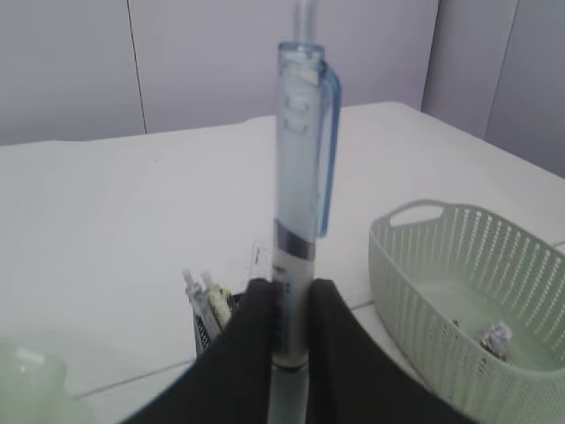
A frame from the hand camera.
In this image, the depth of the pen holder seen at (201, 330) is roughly 11.8 inches.
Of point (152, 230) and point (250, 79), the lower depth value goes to point (152, 230).
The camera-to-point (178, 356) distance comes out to 15.7 inches.
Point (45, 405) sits 12.7 inches from the camera.
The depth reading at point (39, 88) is 35.3 inches.
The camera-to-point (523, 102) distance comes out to 40.6 inches.
